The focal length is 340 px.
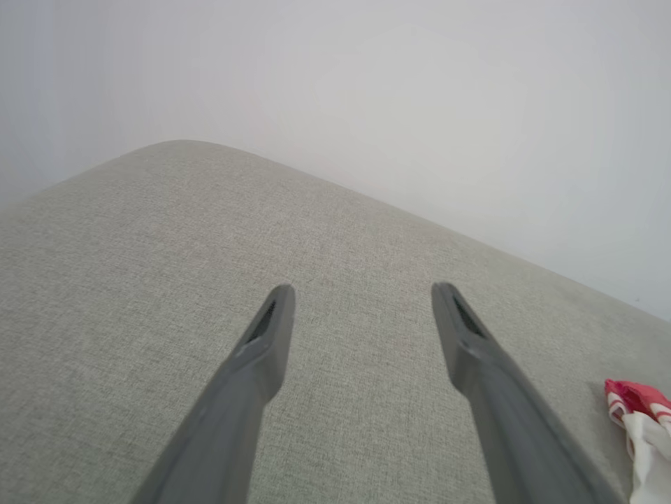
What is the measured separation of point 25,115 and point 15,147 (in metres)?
0.072

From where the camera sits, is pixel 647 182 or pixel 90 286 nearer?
pixel 90 286

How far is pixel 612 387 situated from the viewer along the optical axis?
0.831 ft

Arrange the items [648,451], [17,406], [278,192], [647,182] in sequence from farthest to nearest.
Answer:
[647,182] > [278,192] > [648,451] > [17,406]

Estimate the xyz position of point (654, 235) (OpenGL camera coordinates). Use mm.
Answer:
(619, 31, -593)

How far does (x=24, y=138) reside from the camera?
660mm

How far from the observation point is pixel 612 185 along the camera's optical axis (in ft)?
1.831

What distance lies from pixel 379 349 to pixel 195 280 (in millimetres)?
141

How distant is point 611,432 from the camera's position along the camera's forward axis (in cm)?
23.7

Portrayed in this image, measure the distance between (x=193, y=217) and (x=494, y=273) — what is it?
0.315 m

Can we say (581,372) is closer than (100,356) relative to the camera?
No

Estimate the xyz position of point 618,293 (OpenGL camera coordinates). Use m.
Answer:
(0.609, -0.091, -0.673)

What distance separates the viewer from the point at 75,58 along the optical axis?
591 millimetres

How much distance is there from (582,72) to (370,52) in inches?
12.98

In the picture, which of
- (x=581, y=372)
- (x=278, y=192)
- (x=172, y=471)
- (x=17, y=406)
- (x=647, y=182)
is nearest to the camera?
(x=172, y=471)

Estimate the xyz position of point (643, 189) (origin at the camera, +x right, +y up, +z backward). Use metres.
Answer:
(0.555, 0.113, -0.552)

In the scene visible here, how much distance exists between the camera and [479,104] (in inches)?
20.73

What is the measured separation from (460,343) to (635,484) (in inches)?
10.19

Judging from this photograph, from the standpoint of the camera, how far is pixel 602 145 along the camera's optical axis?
0.525 metres

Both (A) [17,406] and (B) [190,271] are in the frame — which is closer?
(A) [17,406]

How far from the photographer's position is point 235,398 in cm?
6.7

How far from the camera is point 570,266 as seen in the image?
0.657 meters

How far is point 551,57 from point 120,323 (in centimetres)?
62.2
